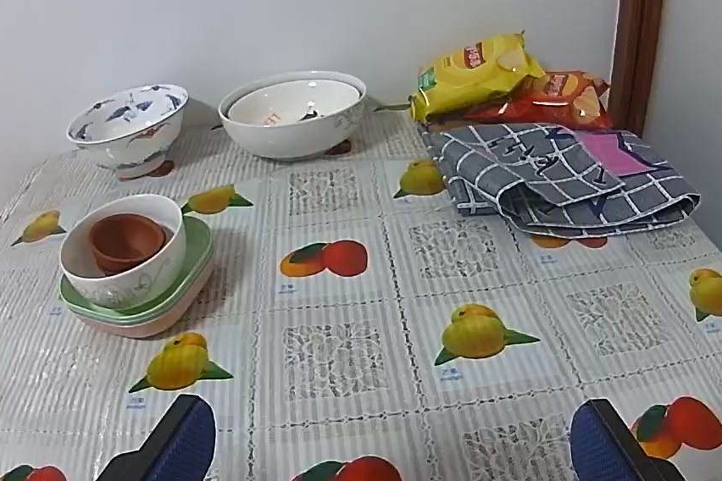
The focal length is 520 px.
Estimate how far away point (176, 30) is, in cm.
66.0
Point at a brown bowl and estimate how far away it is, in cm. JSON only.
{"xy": [126, 240], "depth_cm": 44.9}
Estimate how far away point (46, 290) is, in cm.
47.2
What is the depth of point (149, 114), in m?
0.696
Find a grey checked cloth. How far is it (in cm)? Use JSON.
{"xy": [559, 182], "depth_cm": 54.2}
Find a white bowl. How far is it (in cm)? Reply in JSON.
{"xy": [319, 98], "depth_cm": 71.8}
